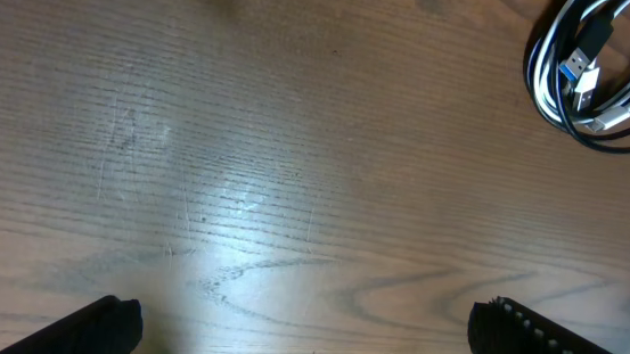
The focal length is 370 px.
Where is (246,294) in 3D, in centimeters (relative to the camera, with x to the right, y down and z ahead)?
(-5.3, 9.1, 28.2)

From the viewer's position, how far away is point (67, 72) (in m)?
0.187

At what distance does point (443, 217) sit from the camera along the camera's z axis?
287 mm

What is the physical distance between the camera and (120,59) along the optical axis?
0.190 metres

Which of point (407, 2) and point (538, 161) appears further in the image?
point (538, 161)

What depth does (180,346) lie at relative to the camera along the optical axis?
293 millimetres

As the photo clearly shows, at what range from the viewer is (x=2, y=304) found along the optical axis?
0.792 ft

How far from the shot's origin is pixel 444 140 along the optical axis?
0.835 feet

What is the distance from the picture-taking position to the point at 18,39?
0.578ft

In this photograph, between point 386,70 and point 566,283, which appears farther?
point 566,283

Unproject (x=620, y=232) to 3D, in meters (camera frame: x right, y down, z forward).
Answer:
(0.282, 0.052, 0.342)

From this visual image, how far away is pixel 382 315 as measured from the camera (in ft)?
1.071

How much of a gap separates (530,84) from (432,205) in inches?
4.06

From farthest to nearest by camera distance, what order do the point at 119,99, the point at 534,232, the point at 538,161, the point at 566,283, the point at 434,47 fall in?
the point at 566,283
the point at 534,232
the point at 538,161
the point at 434,47
the point at 119,99

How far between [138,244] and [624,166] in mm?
378

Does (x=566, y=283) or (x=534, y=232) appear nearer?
(x=534, y=232)

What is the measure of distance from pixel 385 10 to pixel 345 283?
20.1 centimetres

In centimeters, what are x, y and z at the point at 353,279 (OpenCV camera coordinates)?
(3.1, 8.3, 29.8)

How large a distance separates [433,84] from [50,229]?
255 mm

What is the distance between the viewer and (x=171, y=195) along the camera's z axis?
0.757ft

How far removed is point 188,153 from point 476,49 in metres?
0.186

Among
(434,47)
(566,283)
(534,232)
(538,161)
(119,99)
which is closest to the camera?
(119,99)

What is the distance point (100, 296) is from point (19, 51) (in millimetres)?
165
